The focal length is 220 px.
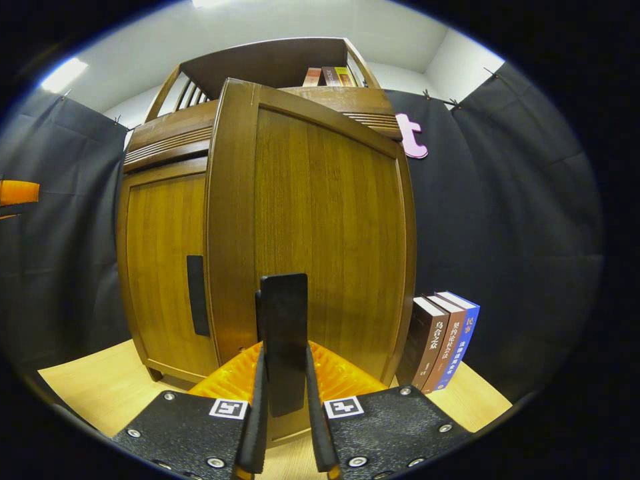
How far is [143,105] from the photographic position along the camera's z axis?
0.84 metres

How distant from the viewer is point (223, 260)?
0.14 meters

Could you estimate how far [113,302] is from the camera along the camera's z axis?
0.63 m

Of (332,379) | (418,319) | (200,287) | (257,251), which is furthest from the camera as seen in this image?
(418,319)

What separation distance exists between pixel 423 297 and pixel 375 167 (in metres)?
0.41

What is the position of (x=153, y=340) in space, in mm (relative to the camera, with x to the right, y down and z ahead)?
(-350, 254, 310)

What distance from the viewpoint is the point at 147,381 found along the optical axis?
0.32 meters

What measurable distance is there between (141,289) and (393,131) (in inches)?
22.74

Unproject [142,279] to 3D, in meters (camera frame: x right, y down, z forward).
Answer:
(-0.341, 0.089, 0.303)

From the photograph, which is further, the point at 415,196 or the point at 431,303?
the point at 415,196

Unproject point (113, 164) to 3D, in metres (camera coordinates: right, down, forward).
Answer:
(-1.112, -0.509, 0.684)

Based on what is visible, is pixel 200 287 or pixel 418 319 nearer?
pixel 200 287

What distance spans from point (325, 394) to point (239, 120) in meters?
0.22

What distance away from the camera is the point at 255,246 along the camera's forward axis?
15.7 centimetres

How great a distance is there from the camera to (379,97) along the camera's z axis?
310mm

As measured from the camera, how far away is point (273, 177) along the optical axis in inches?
6.59

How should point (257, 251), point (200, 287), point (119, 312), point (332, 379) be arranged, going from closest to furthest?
point (332, 379), point (257, 251), point (200, 287), point (119, 312)

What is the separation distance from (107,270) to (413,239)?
1225 millimetres

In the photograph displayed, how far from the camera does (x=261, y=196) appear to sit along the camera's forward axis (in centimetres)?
16.1

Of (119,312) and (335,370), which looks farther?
(119,312)

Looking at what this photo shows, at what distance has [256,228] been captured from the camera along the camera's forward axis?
6.21 inches

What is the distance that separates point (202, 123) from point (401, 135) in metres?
0.36

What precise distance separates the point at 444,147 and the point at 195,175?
3.345 ft
